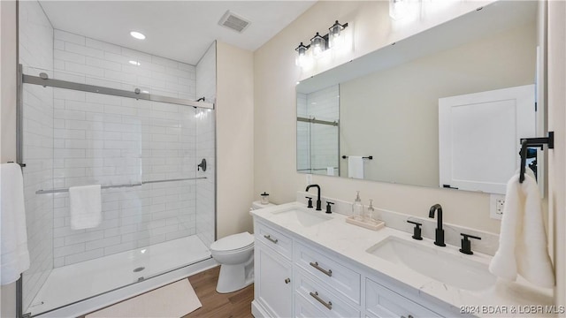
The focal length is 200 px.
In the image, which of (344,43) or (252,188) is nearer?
(344,43)

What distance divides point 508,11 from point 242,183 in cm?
254

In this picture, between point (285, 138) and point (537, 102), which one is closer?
point (537, 102)

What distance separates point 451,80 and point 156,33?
286 centimetres

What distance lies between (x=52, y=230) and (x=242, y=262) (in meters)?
2.02

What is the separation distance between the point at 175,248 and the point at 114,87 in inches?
79.0

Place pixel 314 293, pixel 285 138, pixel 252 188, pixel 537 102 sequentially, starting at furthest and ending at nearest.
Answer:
1. pixel 252 188
2. pixel 285 138
3. pixel 314 293
4. pixel 537 102

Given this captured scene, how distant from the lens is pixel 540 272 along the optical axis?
603 millimetres

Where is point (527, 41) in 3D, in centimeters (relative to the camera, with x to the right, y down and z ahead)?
(106, -51, 88)

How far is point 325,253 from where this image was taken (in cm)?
109

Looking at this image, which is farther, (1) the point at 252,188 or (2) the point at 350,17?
(1) the point at 252,188

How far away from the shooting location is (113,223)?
7.82 ft

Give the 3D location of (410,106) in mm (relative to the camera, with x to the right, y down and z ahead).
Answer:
(791, -326, 1260)

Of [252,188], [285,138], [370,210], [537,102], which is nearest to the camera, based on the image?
[537,102]

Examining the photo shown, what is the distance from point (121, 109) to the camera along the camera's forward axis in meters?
2.31

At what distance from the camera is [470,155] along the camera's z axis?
103 cm

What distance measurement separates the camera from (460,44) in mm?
1066

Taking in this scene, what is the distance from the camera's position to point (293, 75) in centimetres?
208

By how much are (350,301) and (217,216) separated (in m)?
1.85

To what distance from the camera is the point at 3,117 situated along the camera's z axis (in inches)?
52.1

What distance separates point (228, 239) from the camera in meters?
2.12

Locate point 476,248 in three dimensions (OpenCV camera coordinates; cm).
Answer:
(94, 44, 99)

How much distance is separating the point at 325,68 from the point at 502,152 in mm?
1284
